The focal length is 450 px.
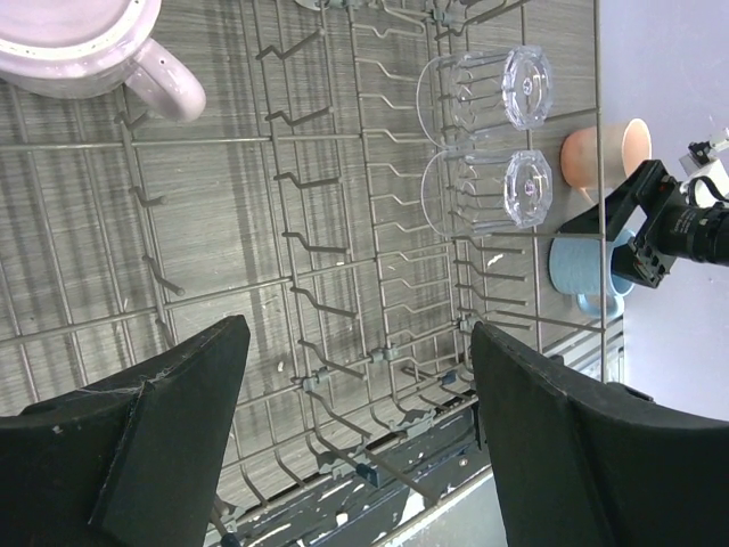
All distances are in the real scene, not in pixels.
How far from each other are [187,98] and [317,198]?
0.609 feet

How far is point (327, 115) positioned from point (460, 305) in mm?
260

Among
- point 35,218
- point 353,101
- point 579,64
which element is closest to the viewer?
point 35,218

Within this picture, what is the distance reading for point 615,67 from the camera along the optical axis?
2.310 ft

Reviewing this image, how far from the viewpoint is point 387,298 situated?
0.46 m

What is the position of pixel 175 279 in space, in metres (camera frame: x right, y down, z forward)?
(-0.144, 0.003, 0.337)

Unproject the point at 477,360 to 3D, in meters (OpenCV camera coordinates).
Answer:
(0.035, 0.027, 0.140)

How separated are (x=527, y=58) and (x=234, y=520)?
40.5 centimetres

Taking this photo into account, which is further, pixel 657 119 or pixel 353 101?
pixel 657 119

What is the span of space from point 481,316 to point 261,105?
31.3cm

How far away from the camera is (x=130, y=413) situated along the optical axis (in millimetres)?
75

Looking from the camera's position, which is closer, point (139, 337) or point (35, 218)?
point (35, 218)

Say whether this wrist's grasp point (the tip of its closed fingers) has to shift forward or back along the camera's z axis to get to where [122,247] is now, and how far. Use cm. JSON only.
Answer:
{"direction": "forward", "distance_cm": 16.4}

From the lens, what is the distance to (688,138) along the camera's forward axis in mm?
652

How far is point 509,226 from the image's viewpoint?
1.246 ft

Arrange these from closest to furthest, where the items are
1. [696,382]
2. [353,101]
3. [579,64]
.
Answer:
[353,101] < [579,64] < [696,382]

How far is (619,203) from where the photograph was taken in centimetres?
50.2

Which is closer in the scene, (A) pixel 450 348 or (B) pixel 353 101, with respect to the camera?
(B) pixel 353 101

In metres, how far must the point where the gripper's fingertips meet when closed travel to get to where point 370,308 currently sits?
0.30

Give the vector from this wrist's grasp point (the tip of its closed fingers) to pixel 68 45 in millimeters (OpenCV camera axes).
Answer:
(-123, -115, 37)

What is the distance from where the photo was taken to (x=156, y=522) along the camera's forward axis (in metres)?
0.09

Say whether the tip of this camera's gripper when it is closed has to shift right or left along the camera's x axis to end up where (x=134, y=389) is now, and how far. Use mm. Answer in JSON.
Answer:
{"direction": "left", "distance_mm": 41}

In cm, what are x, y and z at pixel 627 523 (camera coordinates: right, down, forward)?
(4.0, 3.8, 6.7)

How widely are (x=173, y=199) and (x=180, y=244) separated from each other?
0.110 feet

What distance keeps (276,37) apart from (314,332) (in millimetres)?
257

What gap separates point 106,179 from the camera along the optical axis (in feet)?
1.00

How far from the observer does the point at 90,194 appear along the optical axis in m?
0.30
